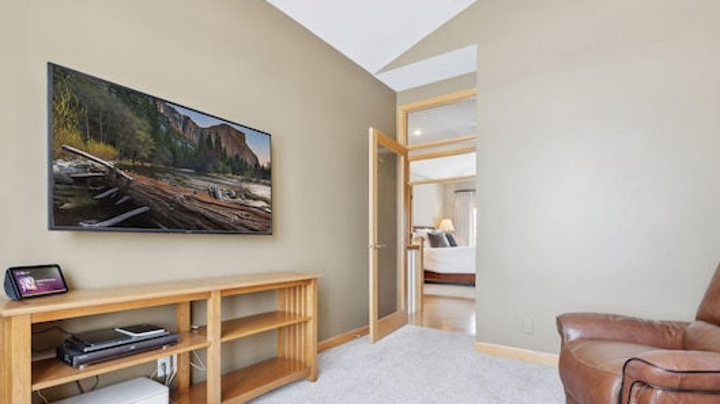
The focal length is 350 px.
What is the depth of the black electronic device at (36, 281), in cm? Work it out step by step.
Edge pixels: (3, 285), (64, 276)
Real size ≈ 25.7 cm
Size in pixels = sqrt((64 - 3)^2 + (285 - 276)^2) = 62 px
Distance from the camera = focal length * real size / size in pixels = 350 * 25.7 / 62 = 145.1 cm
